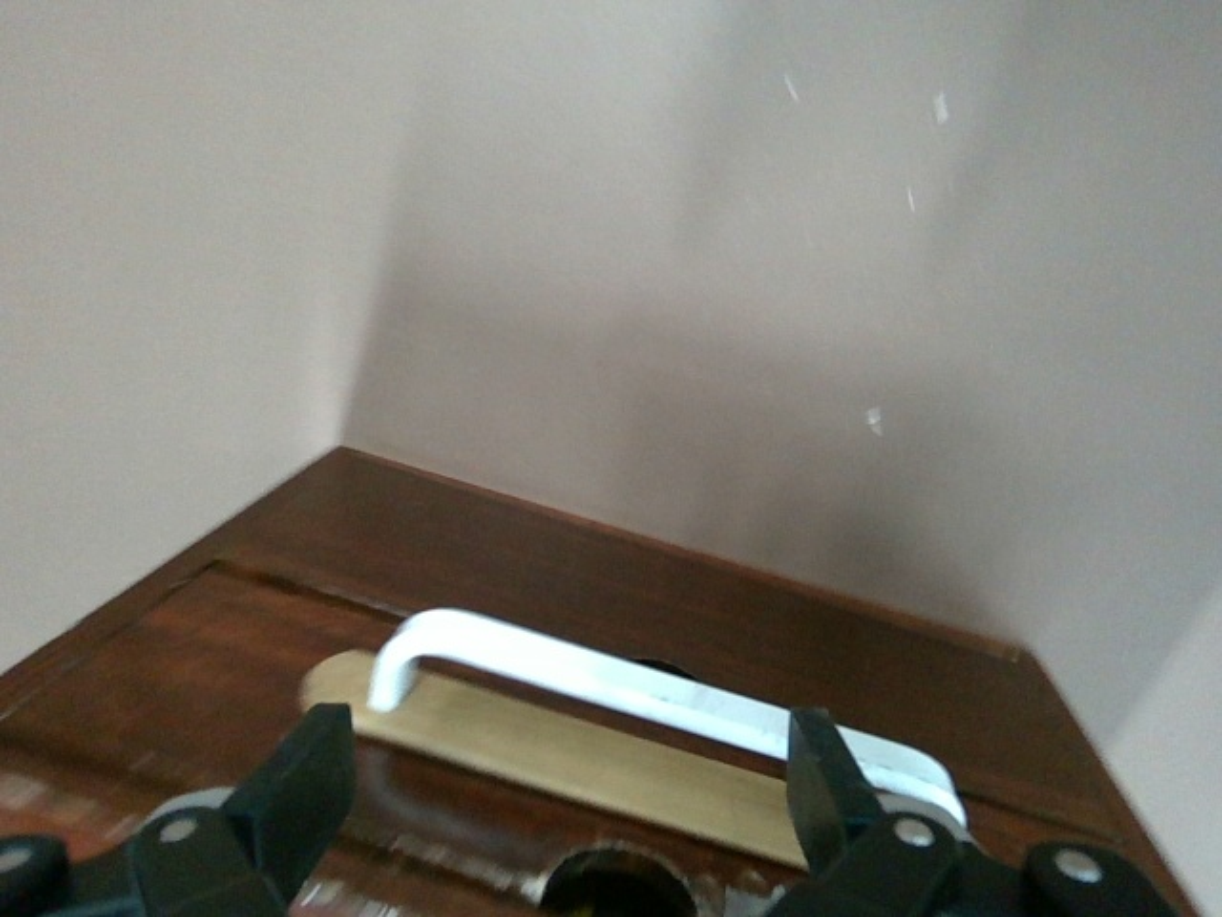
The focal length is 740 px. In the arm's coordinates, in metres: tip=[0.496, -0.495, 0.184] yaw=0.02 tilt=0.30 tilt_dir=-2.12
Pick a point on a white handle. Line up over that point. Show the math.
White handle: at (650, 698)
Going straight down, the gripper lands at: (661, 463)
Error right in the image ≈ 0.014 m
Error up in the image ≈ -0.011 m
Image right, in the arm's axes = (cos(yaw), sin(yaw)) = (cos(0.02), sin(0.02)) = (1.000, 0.020)
Image up, in the arm's axes = (-sin(yaw), cos(yaw)) = (-0.020, 1.000)
Move = error right · image right + error up · image up = 0.014 · (1.000, 0.020) + (-0.011) · (-0.020, 1.000) = (0.014, -0.011) m
Target = tip + move = (0.496, -0.495) + (0.014, -0.011) = (0.510, -0.506) m
Distance to move = √(0.014² + (-0.011)²) = 0.018 m
Already lined up (within 0.02 m)? 0.018 < 0.02, so yes
